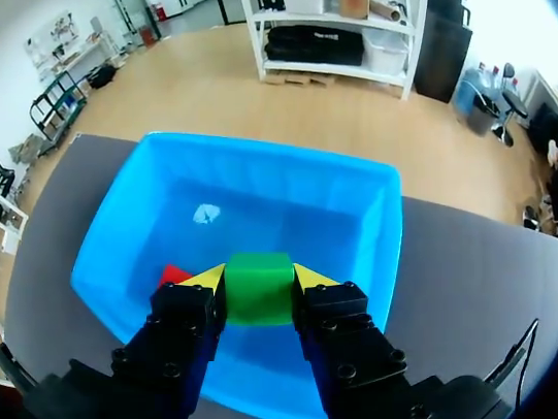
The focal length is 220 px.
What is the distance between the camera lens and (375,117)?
3.870 feet

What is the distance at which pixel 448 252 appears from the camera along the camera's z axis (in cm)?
16.5

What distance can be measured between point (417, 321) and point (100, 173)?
0.480 m

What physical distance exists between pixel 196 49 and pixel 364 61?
6.858 ft

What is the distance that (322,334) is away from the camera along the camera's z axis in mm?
67

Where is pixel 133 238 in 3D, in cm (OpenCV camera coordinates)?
(-14.7, 3.4, 18.6)

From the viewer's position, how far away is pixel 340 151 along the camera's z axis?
1.099 meters

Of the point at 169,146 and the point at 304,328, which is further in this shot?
the point at 169,146

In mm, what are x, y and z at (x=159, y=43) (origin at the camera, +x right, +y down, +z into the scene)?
(-2068, -2847, 2550)

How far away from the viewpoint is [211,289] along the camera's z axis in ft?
0.272

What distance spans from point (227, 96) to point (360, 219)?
5.207 feet

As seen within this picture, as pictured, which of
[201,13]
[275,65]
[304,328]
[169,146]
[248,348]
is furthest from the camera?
[201,13]

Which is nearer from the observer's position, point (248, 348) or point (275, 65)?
point (248, 348)

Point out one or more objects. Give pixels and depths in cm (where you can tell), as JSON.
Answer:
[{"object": "dark table", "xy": [469, 258]}, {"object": "green cube", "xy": [259, 289], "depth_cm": 9.9}, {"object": "red cube", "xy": [173, 276], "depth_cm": 15.7}, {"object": "blue plastic box", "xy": [258, 147], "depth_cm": 15.4}]

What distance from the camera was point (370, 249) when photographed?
13.8 cm

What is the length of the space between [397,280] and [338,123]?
1196mm

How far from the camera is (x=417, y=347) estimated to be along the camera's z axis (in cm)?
13.4

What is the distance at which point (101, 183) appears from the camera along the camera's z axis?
0.897 ft
